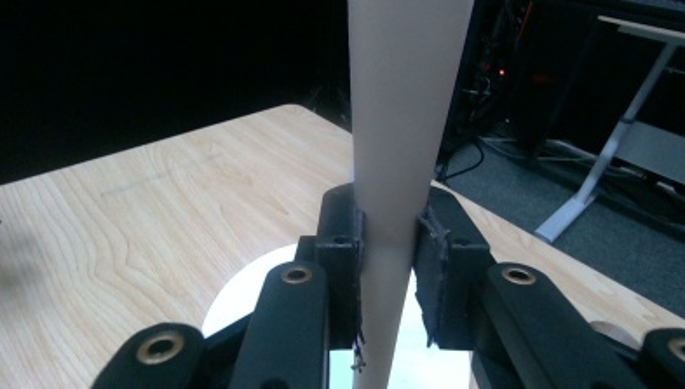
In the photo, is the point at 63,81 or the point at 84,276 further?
the point at 63,81

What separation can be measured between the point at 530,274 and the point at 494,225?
0.404 m

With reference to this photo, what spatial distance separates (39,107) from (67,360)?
41.54 inches

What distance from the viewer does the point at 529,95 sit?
1.831m

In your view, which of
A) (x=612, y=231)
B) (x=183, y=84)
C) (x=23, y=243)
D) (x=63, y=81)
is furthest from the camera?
(x=612, y=231)

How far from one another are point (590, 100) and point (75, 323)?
83.19 inches

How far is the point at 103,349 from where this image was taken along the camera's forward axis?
284 millimetres

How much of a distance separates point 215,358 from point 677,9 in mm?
1054

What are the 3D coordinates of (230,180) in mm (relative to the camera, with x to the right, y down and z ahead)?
(-138, -17, 472)

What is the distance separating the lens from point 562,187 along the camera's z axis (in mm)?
1700

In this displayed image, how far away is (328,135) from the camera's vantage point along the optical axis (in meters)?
0.589

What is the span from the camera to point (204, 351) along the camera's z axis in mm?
59

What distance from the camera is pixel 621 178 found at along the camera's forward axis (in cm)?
179.1

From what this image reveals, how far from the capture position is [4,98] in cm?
98.9

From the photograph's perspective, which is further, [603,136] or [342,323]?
[603,136]

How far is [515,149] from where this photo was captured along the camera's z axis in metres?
1.922

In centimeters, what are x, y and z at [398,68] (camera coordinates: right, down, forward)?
(1.0, -2.2, 6.7)

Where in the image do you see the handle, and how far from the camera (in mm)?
(398,105), 71 mm
